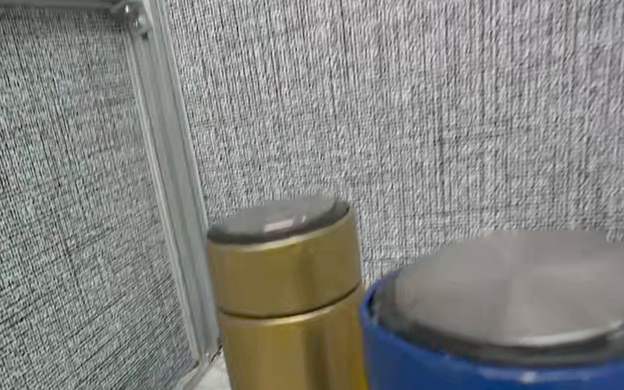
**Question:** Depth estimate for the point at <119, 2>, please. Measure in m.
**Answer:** 0.542

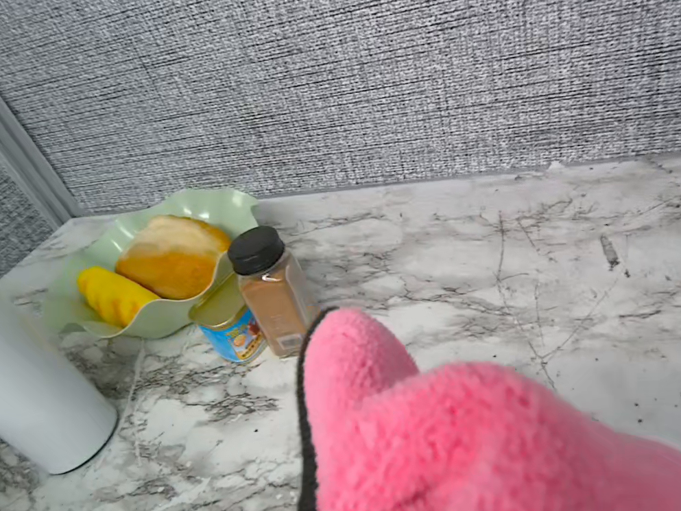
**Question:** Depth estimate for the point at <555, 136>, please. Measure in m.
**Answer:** 0.508

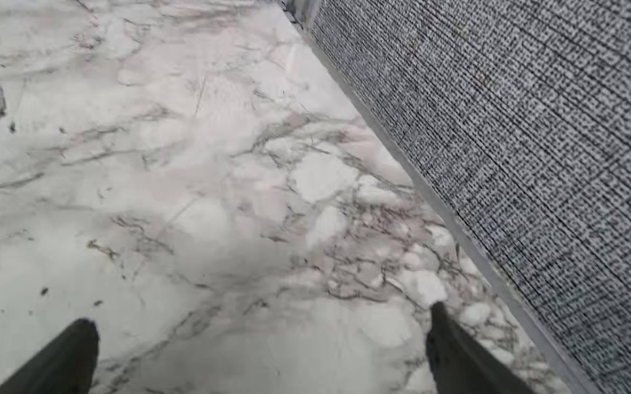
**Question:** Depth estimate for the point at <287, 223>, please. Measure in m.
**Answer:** 0.244

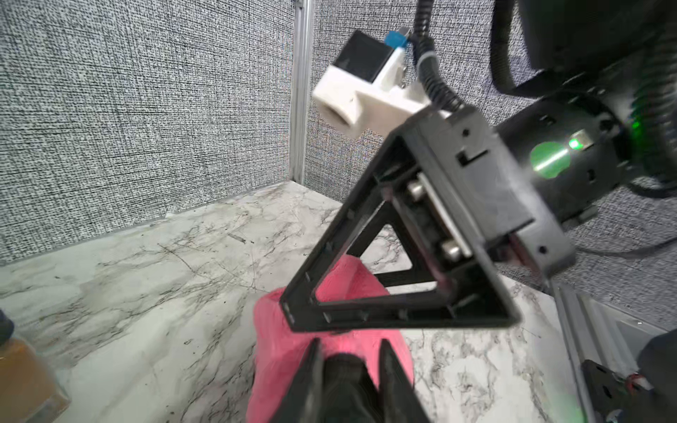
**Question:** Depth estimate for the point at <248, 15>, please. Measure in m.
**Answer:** 0.511

